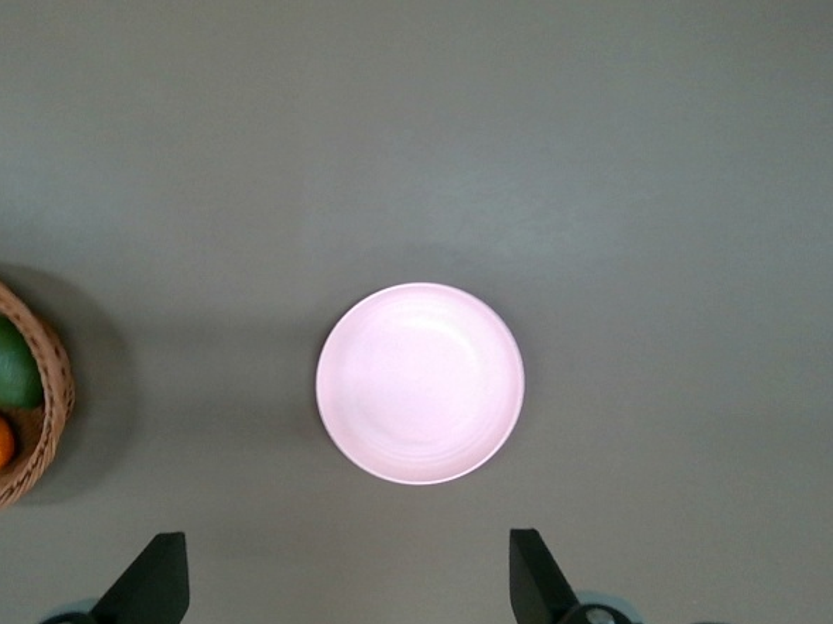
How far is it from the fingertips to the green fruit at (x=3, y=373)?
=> approximately 17.6 inches
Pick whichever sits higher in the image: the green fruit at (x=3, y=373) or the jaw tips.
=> the green fruit at (x=3, y=373)
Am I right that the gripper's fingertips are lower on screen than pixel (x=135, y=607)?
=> no
